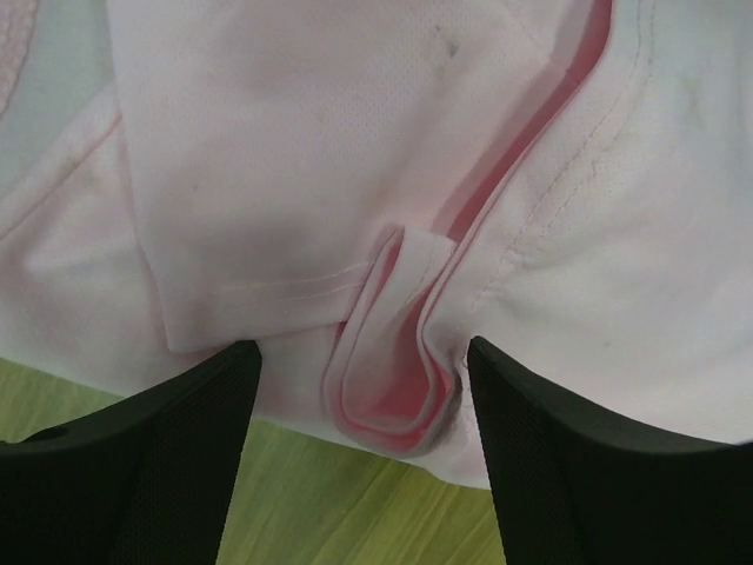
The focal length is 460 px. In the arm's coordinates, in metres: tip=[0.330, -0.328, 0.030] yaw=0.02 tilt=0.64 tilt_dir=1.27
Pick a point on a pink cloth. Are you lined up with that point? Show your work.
Pink cloth: pixel (359, 187)
Spot straight below the gripper: (359, 346)
Gap right in the image ≈ 0.000 m
Gap up in the image ≈ 0.050 m
Image right, in the arm's axes = (cos(yaw), sin(yaw)) = (cos(0.02), sin(0.02)) = (1.000, 0.020)
Image up, in the arm's axes = (-sin(yaw), cos(yaw)) = (-0.020, 1.000)
Move = gap right · image right + gap up · image up = 0.000 · (1.000, 0.020) + 0.050 · (-0.020, 1.000) = (-0.001, 0.050) m
Goal = tip + move = (0.330, -0.328) + (-0.001, 0.050) = (0.329, -0.278) m
Length of the move = √((-0.001)² + 0.050²) = 0.050 m
Lined up (within 0.02 m)? 0.050 ≥ 0.02, so no
